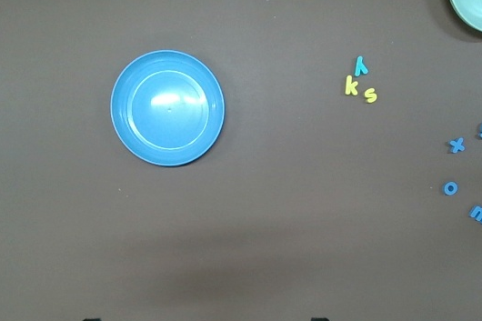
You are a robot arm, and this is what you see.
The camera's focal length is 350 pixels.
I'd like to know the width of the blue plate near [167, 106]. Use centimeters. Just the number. 19.7
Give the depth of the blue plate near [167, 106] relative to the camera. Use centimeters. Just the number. 62.8
